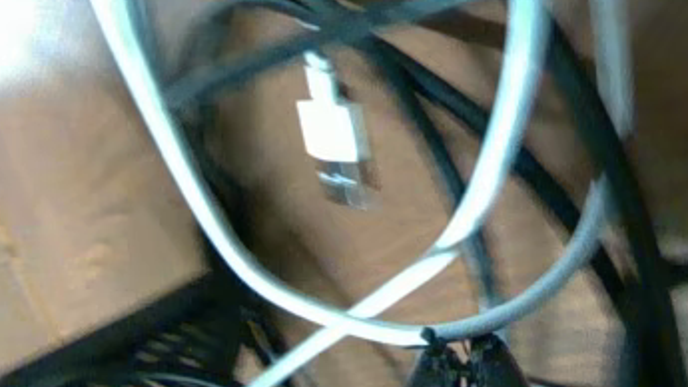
depth of the spot at pixel (132, 366)
I need it in cm. Roughly is fine.
Answer: About 21 centimeters.
Can you tell me which is farther away, the spot at pixel (469, 114) or the spot at pixel (224, 30)?
Answer: The spot at pixel (224, 30).
Of the spot at pixel (405, 54) and the spot at pixel (164, 46), which sits deeper in the scene?
Answer: The spot at pixel (164, 46).
The spot at pixel (178, 340) is less than 27 centimeters from camera, true? (Y/N)
Answer: Y.
